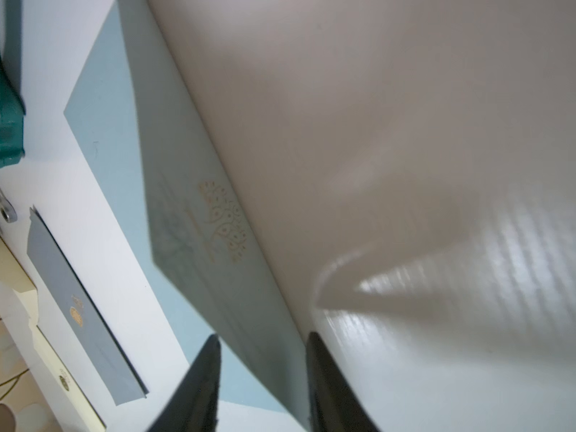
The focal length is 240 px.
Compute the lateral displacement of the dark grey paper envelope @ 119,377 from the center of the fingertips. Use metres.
left: 0.16

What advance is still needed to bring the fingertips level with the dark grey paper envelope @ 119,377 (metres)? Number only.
0.10

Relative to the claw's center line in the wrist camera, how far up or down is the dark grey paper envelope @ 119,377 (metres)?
down: 0.19

